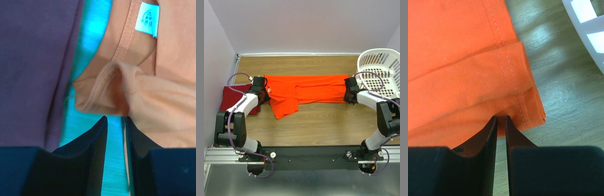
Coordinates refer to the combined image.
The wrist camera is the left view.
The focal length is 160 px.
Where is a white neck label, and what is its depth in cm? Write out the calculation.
Location: (148, 19)
Endpoints: (137, 17), (158, 21)
Apparent size = √((158 − 137)² + (21 − 17)²) = 21 px
Real size ≈ 2.2 cm
Depth = focal length × real size / apparent size = 160 × 2.2 / 21 = 16.8 cm
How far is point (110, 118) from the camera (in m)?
0.187
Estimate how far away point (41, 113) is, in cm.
15.0
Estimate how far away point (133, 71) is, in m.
0.157
